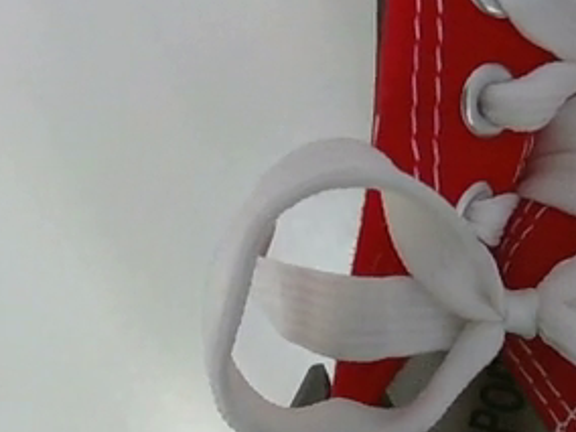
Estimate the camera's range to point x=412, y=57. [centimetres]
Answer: about 11.4 centimetres
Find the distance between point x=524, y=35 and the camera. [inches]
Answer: about 4.5 inches
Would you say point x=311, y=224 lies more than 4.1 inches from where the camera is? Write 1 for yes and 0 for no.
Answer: 1
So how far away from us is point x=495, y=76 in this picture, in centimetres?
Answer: about 11.3 centimetres
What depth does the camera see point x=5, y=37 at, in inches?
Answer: about 8.6 inches
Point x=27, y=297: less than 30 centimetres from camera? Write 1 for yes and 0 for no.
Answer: 1
